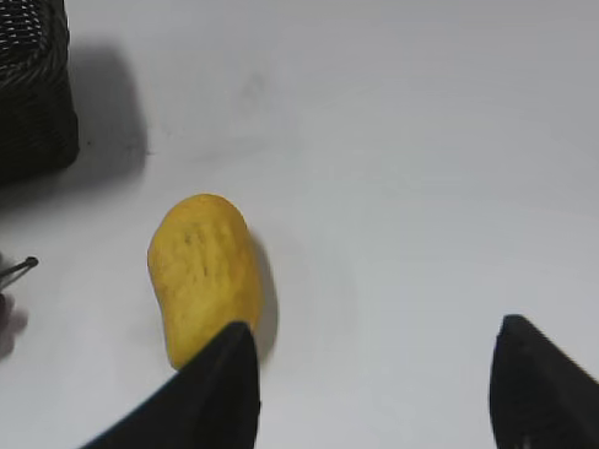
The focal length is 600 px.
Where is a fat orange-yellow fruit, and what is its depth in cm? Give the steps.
Location: (204, 272)
Opposite edges: (154, 289), (256, 266)
Size in pixels = √((256 - 154)² + (289 - 266)²) = 105 px
Actual size ≈ 5.8 cm
Distance from the camera = focal length · actual size / size in pixels = 600 · 5.8 / 105 = 33.1 cm
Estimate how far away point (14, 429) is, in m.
0.337
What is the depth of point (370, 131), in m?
0.468
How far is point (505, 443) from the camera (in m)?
0.112
